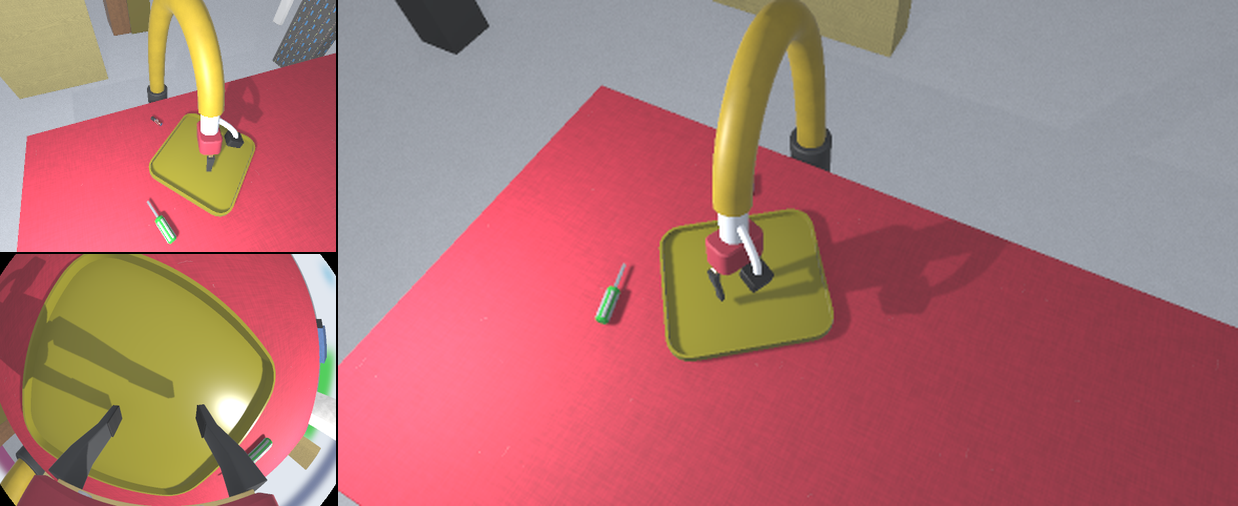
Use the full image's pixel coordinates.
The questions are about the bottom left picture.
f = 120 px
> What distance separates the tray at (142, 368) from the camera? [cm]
11.0 cm
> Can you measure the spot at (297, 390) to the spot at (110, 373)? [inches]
14.8 in
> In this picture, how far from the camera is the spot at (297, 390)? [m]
0.178 m
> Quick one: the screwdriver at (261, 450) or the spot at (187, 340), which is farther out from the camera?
The screwdriver at (261, 450)
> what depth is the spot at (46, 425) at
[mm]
103 mm
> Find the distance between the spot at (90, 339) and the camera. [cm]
9.5 cm
